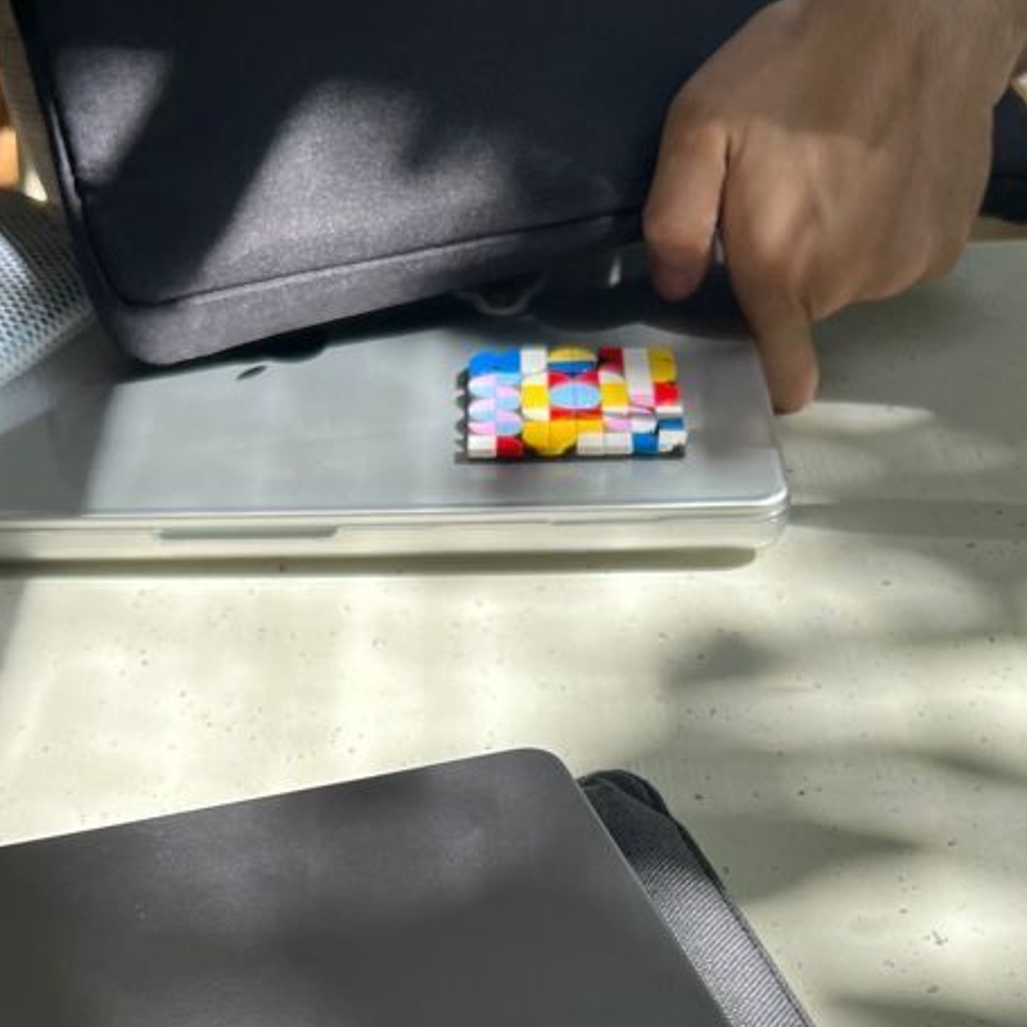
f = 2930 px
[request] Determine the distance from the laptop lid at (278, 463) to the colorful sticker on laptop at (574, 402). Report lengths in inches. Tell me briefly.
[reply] Around 3.3 inches, point to point.
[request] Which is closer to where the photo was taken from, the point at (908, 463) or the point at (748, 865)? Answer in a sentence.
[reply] It looks like the point at (748, 865) is nearer.
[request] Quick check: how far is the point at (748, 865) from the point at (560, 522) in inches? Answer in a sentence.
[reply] That's roughly 5.4 inches.
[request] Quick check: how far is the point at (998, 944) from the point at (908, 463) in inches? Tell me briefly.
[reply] Around 8.3 inches.
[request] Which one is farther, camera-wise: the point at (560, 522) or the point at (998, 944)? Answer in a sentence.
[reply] The point at (560, 522) is more distant.
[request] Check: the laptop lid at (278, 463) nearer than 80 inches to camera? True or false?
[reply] true
